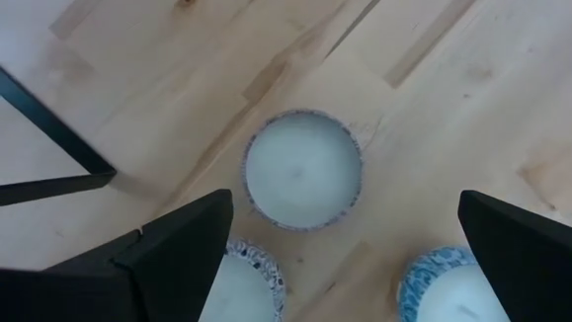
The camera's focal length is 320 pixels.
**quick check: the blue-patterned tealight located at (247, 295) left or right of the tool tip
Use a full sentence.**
To reach the blue-patterned tealight located at (247, 295), the hand has to go left.

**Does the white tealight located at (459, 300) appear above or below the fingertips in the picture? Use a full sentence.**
The white tealight located at (459, 300) appears below the fingertips in the picture.

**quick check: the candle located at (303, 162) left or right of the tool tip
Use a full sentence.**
To reach the candle located at (303, 162), the hand has to go left.

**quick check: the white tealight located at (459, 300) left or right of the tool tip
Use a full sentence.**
To reach the white tealight located at (459, 300), the hand has to go right.

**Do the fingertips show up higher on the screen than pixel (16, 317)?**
Yes.

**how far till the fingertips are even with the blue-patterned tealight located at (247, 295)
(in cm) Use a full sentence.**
Ignoring sideways offset, the blue-patterned tealight located at (247, 295) is ahead of the fingertips along the gripper's pointing direction by 2.3 centimetres.

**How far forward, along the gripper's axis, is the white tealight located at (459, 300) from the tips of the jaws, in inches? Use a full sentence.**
The fingertips would draw level with the white tealight located at (459, 300) after a forward move of 1.1 inches.

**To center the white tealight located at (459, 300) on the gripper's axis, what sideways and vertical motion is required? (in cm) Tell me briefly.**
The gripper should go 6.1 centimetres right and 7.3 centimetres down.

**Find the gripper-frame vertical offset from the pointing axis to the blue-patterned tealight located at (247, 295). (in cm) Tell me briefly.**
It's 6.5 centimetres down.

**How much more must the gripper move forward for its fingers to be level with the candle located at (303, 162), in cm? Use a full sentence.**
The candle located at (303, 162) lies ahead of the gripper tips, along the gripper axis, by 5.2 centimetres.

